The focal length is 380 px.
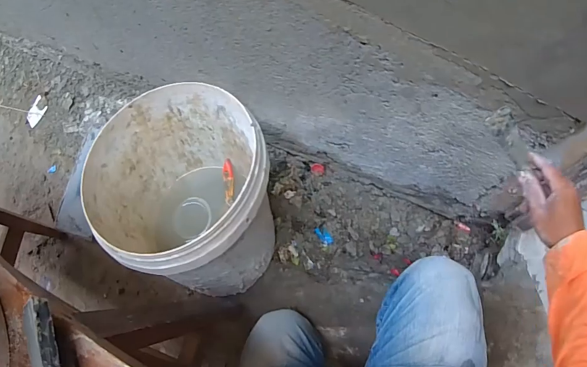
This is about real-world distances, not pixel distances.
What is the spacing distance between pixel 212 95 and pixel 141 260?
0.976ft

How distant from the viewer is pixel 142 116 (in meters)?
0.645

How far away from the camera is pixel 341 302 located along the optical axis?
29.47 inches

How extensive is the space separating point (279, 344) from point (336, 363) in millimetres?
184

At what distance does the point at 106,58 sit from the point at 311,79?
0.671 m

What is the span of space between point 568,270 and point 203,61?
71.2cm

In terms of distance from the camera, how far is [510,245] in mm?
699

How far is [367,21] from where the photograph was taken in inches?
17.13

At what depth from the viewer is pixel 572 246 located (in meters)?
0.324

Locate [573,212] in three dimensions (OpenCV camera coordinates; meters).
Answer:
(0.312, 0.031, 0.342)

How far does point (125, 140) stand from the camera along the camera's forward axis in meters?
0.651

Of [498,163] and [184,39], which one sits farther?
[184,39]

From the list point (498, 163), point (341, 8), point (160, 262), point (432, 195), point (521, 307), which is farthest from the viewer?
point (432, 195)

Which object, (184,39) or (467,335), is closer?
(467,335)

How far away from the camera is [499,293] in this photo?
0.651 m

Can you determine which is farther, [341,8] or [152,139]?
[152,139]

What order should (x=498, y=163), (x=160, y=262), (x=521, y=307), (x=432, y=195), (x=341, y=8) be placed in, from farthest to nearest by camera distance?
(x=432, y=195), (x=521, y=307), (x=498, y=163), (x=160, y=262), (x=341, y=8)

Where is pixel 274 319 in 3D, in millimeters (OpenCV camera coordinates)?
(-41, 249, 676)

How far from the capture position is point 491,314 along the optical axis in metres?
0.637

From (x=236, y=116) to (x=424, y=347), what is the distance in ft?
1.521

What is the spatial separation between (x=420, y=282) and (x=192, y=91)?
488 mm

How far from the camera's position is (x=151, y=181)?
2.515ft

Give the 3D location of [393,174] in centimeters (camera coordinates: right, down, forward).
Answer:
(21.2, -2.1, 79.2)
